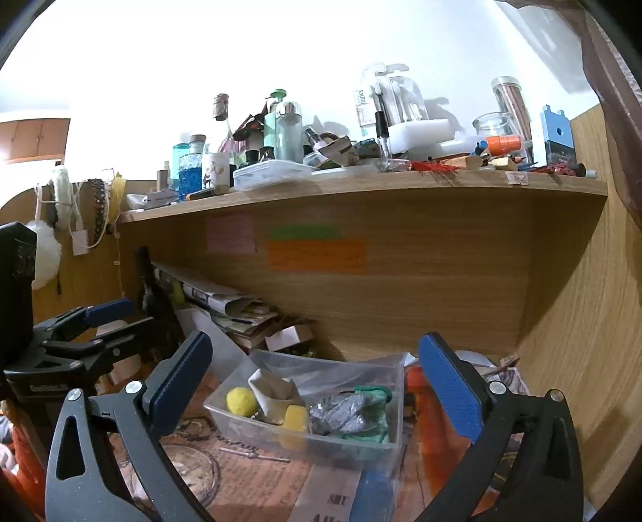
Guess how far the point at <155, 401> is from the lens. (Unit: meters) The camera is 0.061 m from the point at <155, 401>.
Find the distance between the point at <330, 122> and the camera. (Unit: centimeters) 41.6 cm.
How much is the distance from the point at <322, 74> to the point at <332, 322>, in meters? Estimated: 0.514 m.
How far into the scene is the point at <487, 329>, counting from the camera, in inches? Its depth is about 14.6 in.
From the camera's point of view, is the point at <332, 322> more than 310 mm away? yep
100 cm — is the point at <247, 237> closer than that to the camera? yep
